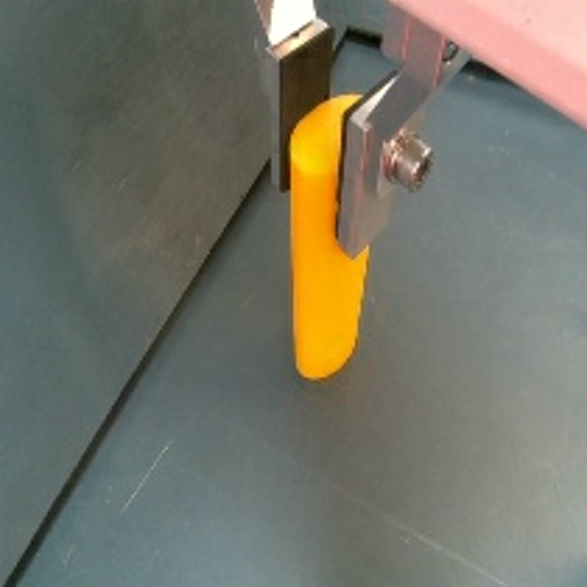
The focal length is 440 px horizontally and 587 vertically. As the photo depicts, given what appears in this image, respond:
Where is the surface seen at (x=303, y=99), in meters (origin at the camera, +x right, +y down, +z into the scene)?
(0.003, -0.046, 0.136)

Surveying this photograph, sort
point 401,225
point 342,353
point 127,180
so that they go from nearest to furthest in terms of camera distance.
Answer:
point 342,353 < point 127,180 < point 401,225

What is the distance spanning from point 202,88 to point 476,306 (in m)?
0.176

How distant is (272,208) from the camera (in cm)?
26.7

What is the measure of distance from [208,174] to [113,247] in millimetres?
63

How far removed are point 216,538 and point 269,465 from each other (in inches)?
1.22

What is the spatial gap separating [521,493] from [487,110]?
20.0 centimetres

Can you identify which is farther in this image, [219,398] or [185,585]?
[219,398]

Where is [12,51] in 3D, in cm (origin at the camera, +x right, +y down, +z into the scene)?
(-12.4, -8.0, 19.1)

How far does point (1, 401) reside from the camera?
0.176 m

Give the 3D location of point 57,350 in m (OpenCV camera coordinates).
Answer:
(-0.103, 0.019, 0.191)

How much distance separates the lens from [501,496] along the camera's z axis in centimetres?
17.9

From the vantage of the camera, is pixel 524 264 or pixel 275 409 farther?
pixel 524 264

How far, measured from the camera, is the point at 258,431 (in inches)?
7.91

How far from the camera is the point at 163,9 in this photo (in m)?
0.240

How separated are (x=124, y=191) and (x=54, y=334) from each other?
0.061m

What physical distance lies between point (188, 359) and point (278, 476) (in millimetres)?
65

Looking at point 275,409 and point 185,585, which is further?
point 275,409

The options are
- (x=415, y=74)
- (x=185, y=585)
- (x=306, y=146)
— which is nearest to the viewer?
(x=415, y=74)

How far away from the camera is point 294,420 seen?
202mm

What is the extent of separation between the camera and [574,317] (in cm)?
21.6

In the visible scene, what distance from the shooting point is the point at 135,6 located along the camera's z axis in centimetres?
23.0

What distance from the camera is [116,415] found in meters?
0.210
